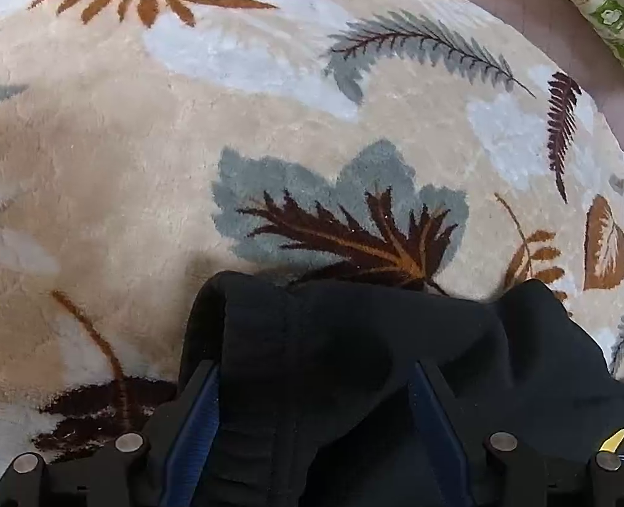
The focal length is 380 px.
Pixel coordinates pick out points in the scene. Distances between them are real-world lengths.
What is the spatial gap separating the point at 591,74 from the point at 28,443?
0.612 metres

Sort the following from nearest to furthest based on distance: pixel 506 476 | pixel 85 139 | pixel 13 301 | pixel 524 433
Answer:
pixel 506 476 < pixel 13 301 < pixel 85 139 < pixel 524 433

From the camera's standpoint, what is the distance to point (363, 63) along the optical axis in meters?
0.212

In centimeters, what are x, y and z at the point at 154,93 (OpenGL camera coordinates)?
(-7.1, 7.3, -15.0)

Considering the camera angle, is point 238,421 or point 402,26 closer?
point 238,421

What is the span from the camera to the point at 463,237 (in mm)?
217

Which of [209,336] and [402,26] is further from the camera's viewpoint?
[402,26]

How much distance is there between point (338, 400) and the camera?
0.446ft

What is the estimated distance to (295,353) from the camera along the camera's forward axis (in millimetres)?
126

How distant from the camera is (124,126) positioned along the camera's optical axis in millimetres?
140

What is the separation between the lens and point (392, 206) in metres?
0.196

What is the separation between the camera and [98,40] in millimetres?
140

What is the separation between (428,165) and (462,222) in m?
0.041

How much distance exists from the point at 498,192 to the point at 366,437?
190 mm

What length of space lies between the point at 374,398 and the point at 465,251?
0.376 ft

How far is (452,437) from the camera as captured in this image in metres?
0.079

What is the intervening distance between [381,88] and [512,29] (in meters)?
0.258

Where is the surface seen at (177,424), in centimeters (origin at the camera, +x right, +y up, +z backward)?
(-3.3, -4.1, -8.2)

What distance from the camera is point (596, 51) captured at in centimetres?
31.9

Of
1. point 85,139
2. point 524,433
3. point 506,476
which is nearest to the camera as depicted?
point 506,476

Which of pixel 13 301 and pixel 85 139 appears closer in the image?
pixel 13 301

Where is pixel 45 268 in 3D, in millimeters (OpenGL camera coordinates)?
(-98, -4, -114)

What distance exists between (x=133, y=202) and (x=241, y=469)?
105 millimetres
